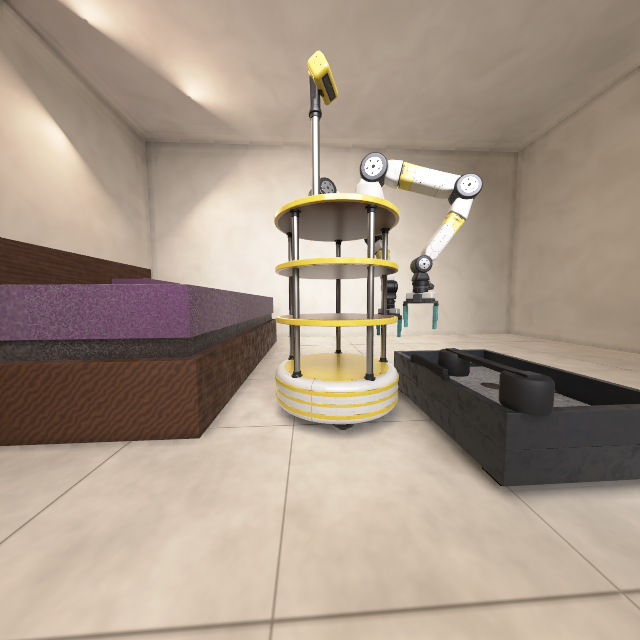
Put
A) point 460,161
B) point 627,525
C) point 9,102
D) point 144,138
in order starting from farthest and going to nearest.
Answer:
point 460,161 > point 144,138 > point 9,102 > point 627,525

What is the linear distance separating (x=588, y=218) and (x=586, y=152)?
2.437 ft

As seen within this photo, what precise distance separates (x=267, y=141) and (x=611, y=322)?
14.853 ft

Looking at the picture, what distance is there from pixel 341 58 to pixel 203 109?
1.61m

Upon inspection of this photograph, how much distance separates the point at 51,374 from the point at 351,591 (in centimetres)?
113.3

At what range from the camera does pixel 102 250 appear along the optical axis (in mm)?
2468

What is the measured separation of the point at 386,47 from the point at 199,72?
173.3 cm

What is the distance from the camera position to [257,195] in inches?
128.95

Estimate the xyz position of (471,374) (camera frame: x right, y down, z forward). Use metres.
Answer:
(0.802, 0.289, 1.231)

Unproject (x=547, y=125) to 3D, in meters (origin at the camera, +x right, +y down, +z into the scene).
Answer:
(2.852, -2.439, 2.915)

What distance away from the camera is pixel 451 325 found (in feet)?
11.73

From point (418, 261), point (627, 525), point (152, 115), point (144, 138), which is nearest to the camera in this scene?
point (627, 525)

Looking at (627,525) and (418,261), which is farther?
(418,261)

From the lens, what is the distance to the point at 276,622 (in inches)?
14.59

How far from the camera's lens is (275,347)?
104.74 inches

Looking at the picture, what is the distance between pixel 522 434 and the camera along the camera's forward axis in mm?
604

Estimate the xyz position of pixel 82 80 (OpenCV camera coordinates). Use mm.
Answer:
(-2317, -2336, 2268)

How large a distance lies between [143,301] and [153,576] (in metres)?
0.77

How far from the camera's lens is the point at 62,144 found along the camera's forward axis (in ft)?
6.80

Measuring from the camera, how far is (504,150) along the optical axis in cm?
339.2

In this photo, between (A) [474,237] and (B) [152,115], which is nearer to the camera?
(B) [152,115]

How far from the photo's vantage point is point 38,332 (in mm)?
845
